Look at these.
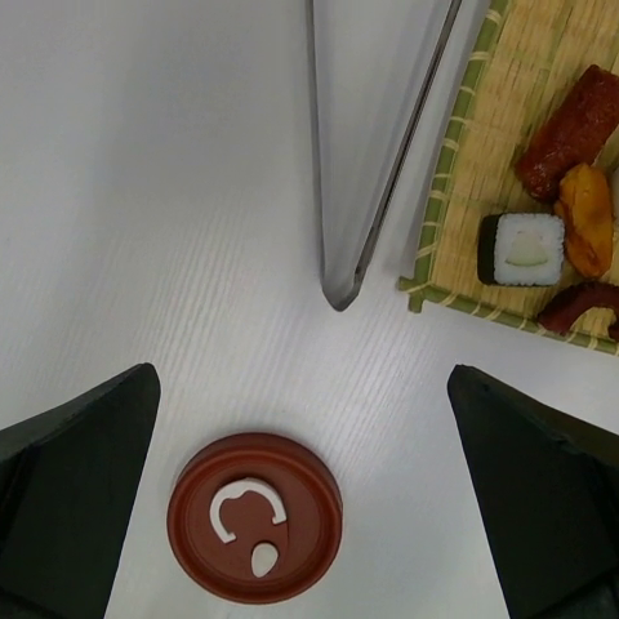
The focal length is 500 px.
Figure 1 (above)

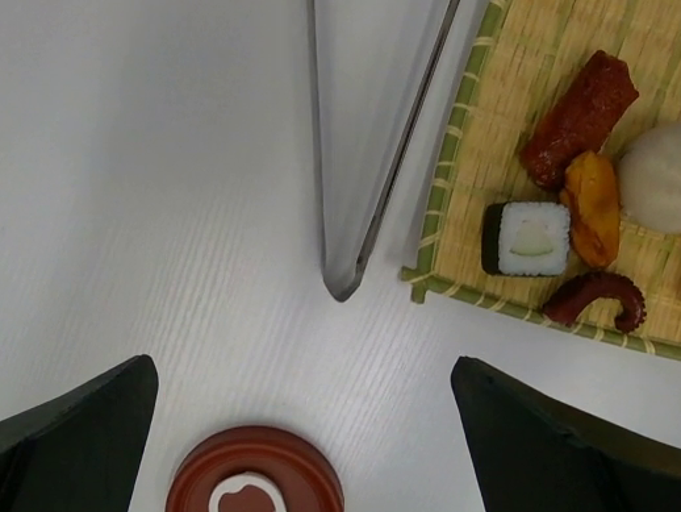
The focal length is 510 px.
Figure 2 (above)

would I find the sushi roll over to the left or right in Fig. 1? right
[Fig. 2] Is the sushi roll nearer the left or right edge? right
